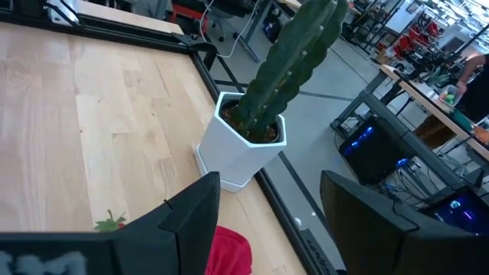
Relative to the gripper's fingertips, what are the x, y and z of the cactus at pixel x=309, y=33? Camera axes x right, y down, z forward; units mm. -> (70, -150, 199)
